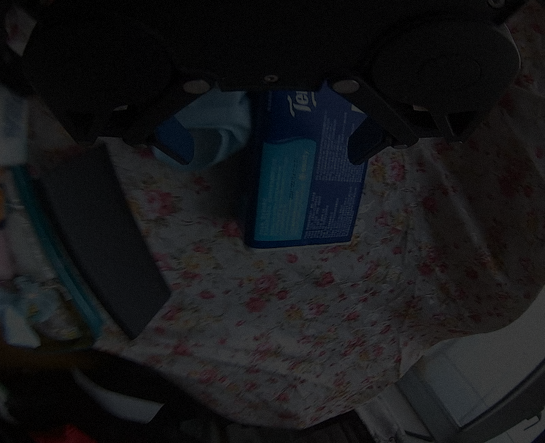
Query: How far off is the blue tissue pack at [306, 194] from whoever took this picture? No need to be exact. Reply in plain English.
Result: That's 0.17 meters.
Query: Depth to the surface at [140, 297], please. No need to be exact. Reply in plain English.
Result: Somewhere near 0.19 meters.
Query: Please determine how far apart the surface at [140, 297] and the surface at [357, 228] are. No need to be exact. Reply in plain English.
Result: I get 0.23 meters.
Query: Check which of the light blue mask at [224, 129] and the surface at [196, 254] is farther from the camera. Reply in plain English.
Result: Farther: the surface at [196, 254]
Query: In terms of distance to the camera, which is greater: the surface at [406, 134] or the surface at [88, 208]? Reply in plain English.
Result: My answer is the surface at [88, 208].
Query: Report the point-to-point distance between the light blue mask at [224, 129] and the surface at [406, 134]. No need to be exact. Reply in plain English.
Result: Roughly 0.11 meters in a straight line.
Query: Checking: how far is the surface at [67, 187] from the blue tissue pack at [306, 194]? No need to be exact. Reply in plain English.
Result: ~0.17 meters
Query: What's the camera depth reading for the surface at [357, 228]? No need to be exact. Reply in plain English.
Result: Roughly 0.28 meters from the viewpoint.
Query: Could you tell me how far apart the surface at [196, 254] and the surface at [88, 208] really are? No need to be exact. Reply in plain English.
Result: Around 0.11 meters.
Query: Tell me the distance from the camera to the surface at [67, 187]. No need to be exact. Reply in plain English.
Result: About 0.13 meters from the camera.
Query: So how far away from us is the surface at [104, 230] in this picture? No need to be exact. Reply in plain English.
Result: Somewhere near 0.16 meters.
